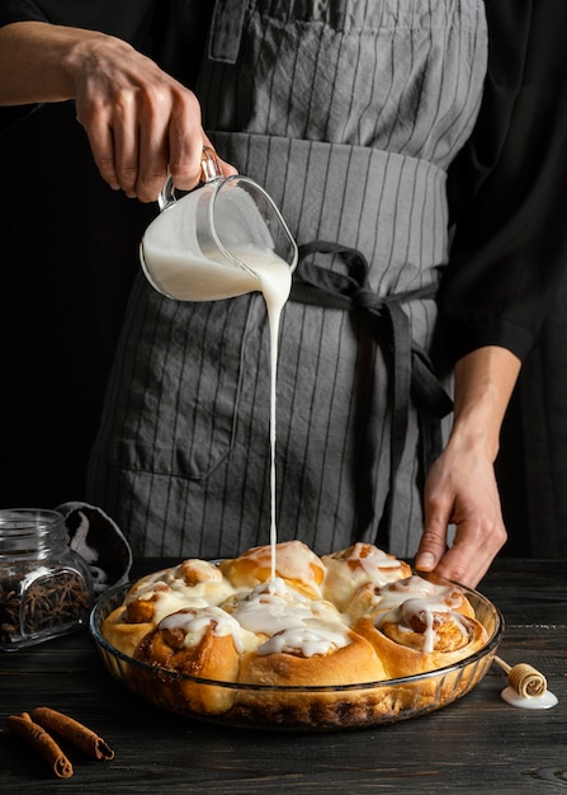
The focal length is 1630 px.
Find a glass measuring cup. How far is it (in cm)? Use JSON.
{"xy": [213, 238], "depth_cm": 112.6}
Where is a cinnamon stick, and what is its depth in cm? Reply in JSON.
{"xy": [72, 732], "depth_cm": 100.0}
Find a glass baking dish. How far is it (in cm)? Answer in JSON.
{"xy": [299, 696], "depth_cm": 100.9}
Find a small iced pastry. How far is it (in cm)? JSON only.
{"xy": [164, 600], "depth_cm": 112.2}
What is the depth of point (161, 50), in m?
1.58
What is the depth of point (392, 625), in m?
1.08
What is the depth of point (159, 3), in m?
1.55
